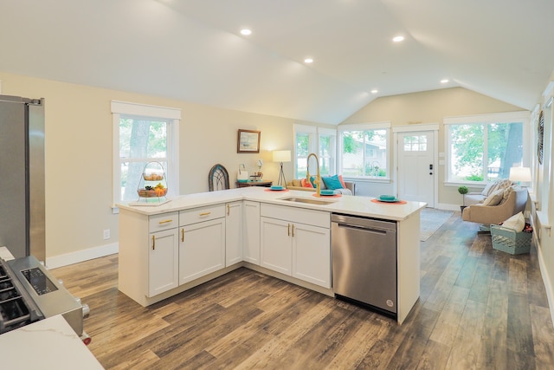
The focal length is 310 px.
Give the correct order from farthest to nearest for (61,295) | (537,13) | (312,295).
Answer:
1. (312,295)
2. (537,13)
3. (61,295)

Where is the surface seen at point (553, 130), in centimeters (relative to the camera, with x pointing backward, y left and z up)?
(-270, -244, 48)

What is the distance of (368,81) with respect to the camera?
6195 mm

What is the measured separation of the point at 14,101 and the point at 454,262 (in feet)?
14.0

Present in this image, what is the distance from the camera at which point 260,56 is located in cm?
450

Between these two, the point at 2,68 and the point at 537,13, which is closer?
the point at 537,13

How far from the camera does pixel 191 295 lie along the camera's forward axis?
9.34ft

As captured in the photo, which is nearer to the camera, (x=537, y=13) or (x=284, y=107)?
(x=537, y=13)

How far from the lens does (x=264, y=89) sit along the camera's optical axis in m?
5.46

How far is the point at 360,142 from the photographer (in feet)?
28.2

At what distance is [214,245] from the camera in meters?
3.07

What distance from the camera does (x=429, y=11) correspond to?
287 centimetres

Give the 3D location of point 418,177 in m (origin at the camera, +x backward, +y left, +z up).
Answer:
(-7.58, -3.51, 0.19)

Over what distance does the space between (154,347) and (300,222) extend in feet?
5.00

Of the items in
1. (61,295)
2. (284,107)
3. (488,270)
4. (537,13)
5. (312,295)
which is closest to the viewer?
(61,295)

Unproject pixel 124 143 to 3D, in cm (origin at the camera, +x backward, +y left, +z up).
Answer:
(-425, 212, 58)

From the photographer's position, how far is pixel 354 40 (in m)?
4.03

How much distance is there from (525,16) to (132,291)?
378 centimetres

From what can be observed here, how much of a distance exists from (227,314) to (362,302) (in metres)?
1.13

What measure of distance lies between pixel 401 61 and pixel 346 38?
60.2 inches

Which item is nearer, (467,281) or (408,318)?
(408,318)

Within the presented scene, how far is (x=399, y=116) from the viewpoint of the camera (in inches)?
304

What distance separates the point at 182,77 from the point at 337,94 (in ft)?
12.3
